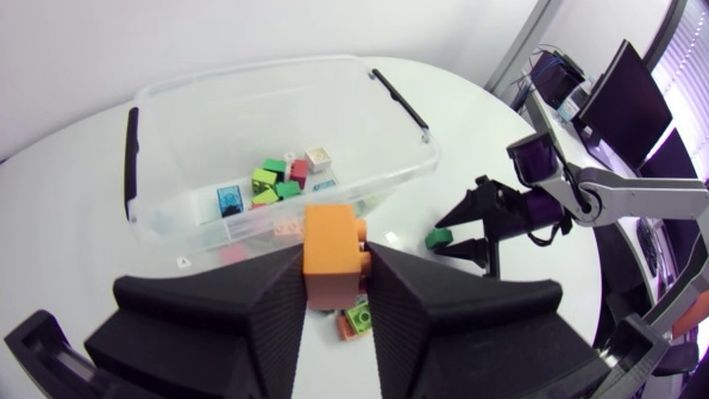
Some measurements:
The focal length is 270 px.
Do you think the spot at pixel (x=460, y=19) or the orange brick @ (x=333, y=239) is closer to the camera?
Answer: The orange brick @ (x=333, y=239)
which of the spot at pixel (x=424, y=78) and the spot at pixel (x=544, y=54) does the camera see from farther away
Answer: The spot at pixel (x=544, y=54)
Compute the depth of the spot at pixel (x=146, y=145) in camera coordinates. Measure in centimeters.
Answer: 19.0 cm
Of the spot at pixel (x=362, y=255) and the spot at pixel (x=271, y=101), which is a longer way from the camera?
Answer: The spot at pixel (x=271, y=101)
